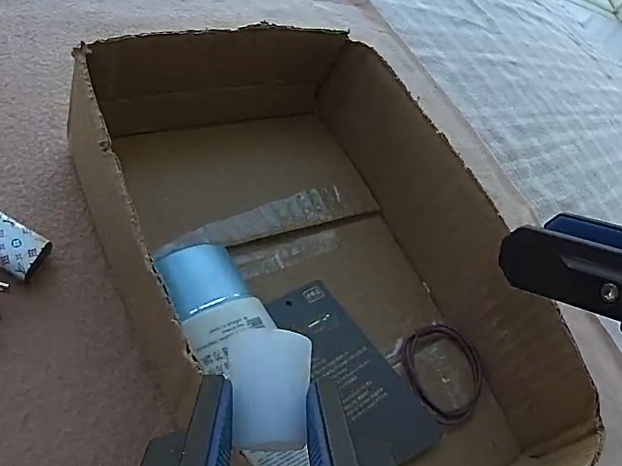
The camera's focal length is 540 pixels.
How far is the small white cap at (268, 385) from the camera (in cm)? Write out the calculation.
True size ≈ 2.9 cm
Edges: (268, 329), (268, 449)
Apparent size = 449 − 329 = 120 px
Depth = focal length × true size / apparent size = 540 × 2.9 / 120 = 13.1 cm
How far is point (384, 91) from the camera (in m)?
0.287
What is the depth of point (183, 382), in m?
0.172
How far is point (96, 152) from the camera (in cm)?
19.9
